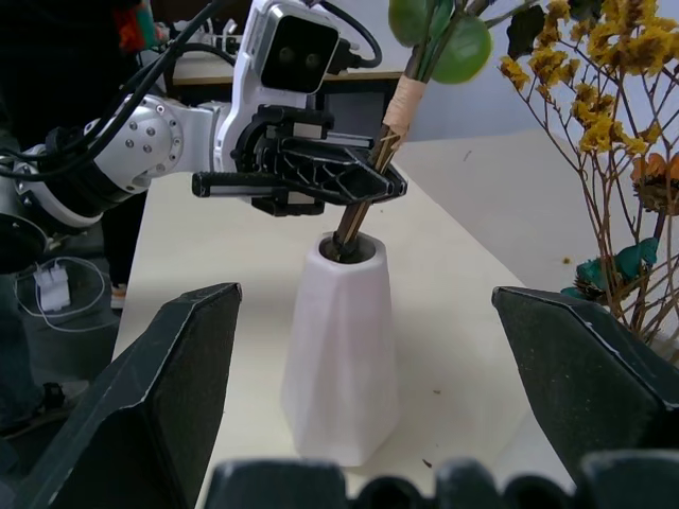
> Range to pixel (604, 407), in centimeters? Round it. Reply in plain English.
7 centimetres or so.
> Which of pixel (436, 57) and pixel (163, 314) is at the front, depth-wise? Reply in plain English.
Pretty sure it's pixel (163, 314).
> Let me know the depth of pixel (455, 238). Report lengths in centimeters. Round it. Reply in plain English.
Depth: 52 centimetres.
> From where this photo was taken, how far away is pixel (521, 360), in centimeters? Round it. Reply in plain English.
Roughly 9 centimetres from the viewpoint.
